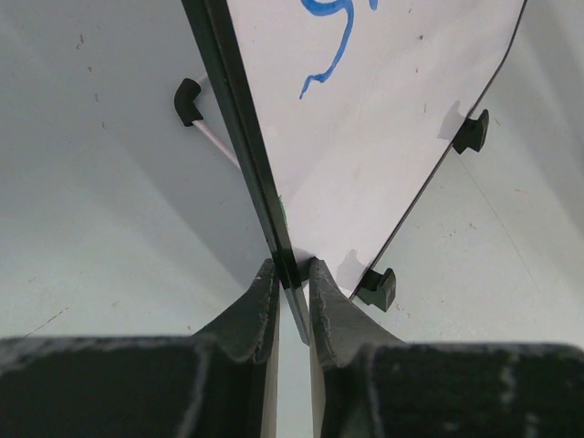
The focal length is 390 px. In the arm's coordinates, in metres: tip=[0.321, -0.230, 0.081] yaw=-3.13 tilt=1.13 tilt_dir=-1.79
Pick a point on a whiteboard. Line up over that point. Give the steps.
Whiteboard: pixel (370, 72)
Where the gripper would land: (238, 280)
Gap right in the picture ~ 0.009 m
Gap up in the picture ~ 0.062 m
Picture right, in the arm's axes = (cos(yaw), sin(yaw)) = (cos(-3.13), sin(-3.13)) = (-1.000, -0.012)
Picture up, in the arm's axes = (-sin(yaw), cos(yaw)) = (0.012, -1.000)
Move = gap right * picture right + gap up * picture up = 0.009 * (-1.000, -0.012) + 0.062 * (0.012, -1.000) = (-0.008, -0.062) m
New position = tip + move = (0.321, -0.230) + (-0.008, -0.062) = (0.313, -0.292) m
Length of the move = sqrt((-0.008)**2 + (-0.062)**2) = 0.063 m
Lined up before the move (within 0.02 m)? 0.063 >= 0.02, so no
